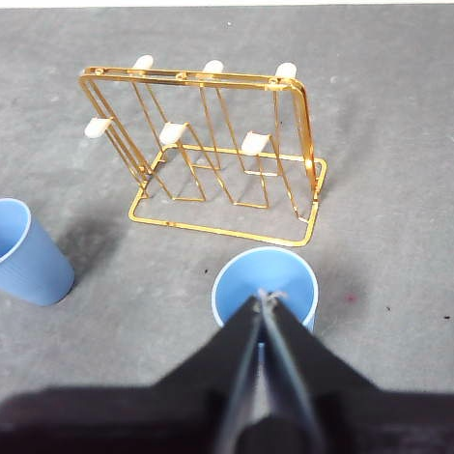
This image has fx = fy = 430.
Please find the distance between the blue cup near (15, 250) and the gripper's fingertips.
36.2 cm
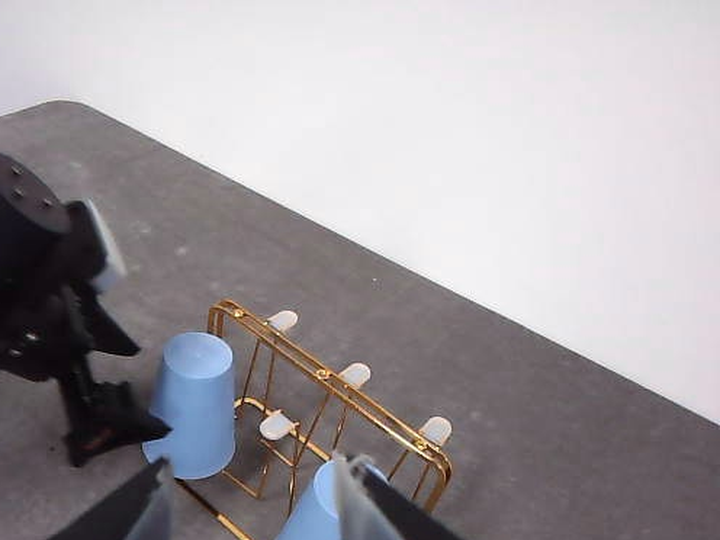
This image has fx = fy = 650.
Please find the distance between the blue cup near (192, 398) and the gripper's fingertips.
38.8 cm
